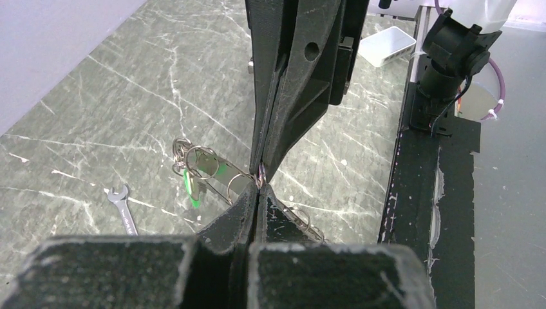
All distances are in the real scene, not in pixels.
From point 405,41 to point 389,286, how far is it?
2.173 ft

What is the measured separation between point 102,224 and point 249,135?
271 millimetres

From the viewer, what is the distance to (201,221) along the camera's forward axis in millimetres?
415

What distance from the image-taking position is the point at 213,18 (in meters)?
0.696

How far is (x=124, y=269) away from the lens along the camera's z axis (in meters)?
0.032

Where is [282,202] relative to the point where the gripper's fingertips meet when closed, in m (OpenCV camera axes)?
(0.022, 0.053, 0.274)

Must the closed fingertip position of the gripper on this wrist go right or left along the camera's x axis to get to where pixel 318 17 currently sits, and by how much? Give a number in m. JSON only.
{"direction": "right", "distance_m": 0.030}

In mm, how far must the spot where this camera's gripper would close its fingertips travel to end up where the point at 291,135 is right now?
53

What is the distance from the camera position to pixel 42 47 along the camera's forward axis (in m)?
0.565

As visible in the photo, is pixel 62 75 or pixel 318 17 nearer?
pixel 318 17

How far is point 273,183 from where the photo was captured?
1.447ft

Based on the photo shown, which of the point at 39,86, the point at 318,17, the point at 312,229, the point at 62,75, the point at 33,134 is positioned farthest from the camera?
the point at 62,75

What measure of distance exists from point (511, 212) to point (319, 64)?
1.306ft

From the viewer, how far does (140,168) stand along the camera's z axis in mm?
472

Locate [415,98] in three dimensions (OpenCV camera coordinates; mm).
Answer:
(258, -103, 497)

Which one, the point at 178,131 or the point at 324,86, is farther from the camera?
the point at 178,131

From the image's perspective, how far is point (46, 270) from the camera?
0.032 metres

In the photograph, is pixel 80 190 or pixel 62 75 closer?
pixel 80 190

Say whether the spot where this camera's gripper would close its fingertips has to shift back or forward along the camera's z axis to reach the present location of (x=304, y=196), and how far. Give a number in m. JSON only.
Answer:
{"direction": "forward", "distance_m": 0.277}

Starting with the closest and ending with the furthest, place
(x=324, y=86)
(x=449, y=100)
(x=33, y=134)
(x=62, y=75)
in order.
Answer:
(x=324, y=86), (x=449, y=100), (x=33, y=134), (x=62, y=75)

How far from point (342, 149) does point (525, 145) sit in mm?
293

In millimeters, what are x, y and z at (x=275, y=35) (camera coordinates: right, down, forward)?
(2, -66, 151)

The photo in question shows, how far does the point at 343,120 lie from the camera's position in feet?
1.638

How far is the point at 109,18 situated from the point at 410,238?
81.2 cm

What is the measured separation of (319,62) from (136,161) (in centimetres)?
40.9

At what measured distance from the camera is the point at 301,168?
0.452 m

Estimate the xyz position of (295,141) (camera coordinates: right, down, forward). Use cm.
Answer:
(1.6, -1.0, 19.0)
